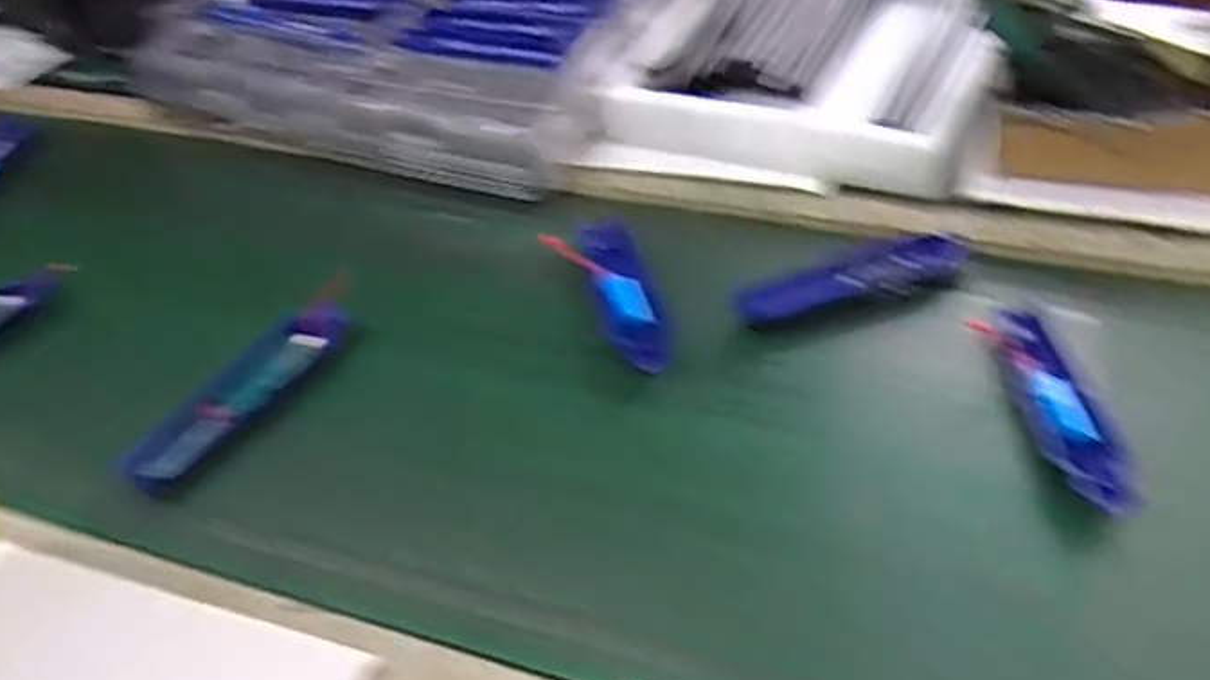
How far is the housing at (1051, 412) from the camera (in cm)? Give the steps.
Edges: (994, 311), (1124, 514)
True size ≈ 14.1 cm
Size in pixels = √((1124 − 994)² + (514 − 311)²) = 241 px
Focal length ≈ 1060 px
Depth = focal length × true size ÷ size in pixels = 1060 × 14.1 ÷ 241 = 62.0 cm
